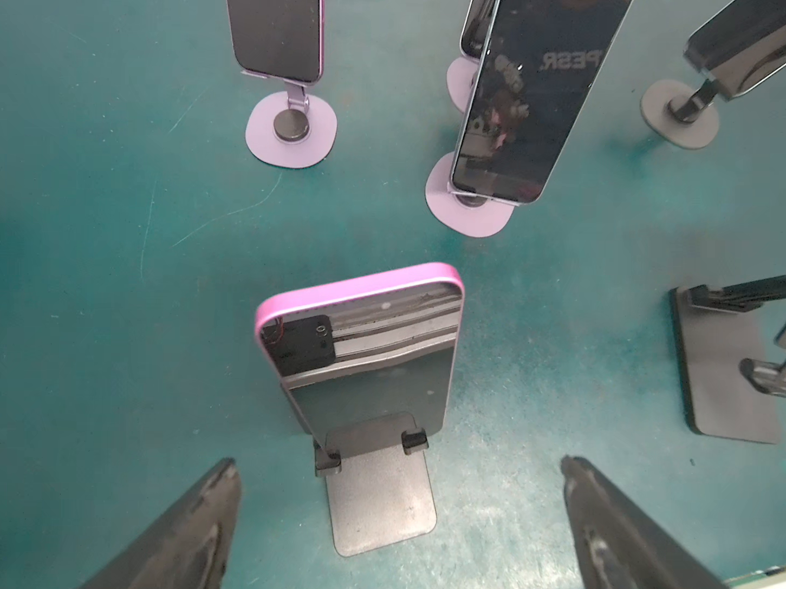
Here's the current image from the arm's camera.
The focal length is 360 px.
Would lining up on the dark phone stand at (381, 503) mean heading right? no
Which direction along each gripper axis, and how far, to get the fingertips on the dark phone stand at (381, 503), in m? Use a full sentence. Measured from the fingertips in the gripper frame, the dark phone stand at (381, 503) lies 0.012 m to the left, 0.151 m down and 0.092 m forward.
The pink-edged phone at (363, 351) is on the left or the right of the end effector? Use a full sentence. To bring the tool in line with the pink-edged phone at (363, 351), nudge it left.
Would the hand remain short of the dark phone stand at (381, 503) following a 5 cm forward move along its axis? yes
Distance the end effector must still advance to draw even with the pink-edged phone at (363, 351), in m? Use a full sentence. The gripper's remaining advance to be level with the pink-edged phone at (363, 351) is 0.047 m.
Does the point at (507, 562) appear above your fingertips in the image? No.
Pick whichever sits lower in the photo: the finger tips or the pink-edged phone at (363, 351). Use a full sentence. In the photo, the finger tips appear lower than the pink-edged phone at (363, 351).
